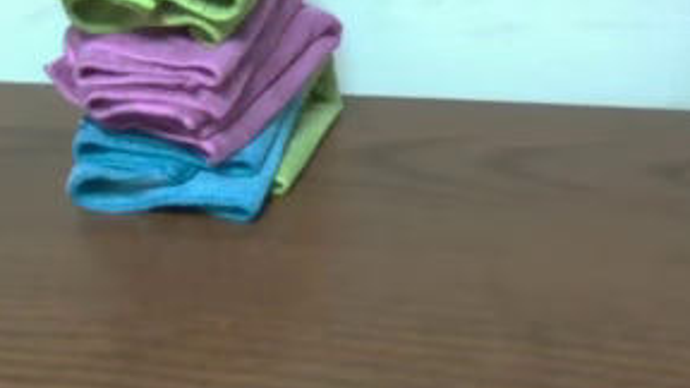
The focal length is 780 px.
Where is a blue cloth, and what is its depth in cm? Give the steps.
Location: (137, 173)
Endpoints: (71, 178), (281, 159)
Apparent span = √((281 - 71)² + (178 - 159)²) = 211 px
True span ≈ 12.0 cm
Distance = focal length · true span / apparent span = 780 · 12.0 / 211 = 44.4 cm
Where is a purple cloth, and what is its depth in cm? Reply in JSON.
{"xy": [171, 87], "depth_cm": 41.2}
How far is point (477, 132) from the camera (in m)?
0.55
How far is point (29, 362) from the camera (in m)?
0.35
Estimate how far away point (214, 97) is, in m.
0.41
